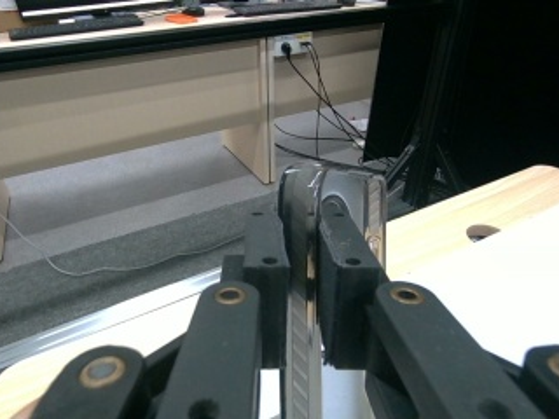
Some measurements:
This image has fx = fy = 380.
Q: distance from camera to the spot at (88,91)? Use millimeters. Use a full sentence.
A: The distance between the lens and the spot at (88,91) is 1304 mm.
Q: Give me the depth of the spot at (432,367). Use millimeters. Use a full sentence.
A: The spot at (432,367) appears at a camera distance of 54 mm.
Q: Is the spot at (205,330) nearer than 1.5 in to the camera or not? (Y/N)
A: N
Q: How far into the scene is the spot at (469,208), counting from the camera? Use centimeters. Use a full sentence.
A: The distance between the lens and the spot at (469,208) is 53.7 cm.
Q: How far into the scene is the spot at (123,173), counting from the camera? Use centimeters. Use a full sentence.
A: The spot at (123,173) appears at a camera distance of 202.8 cm.
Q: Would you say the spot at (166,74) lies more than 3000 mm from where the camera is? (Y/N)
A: N
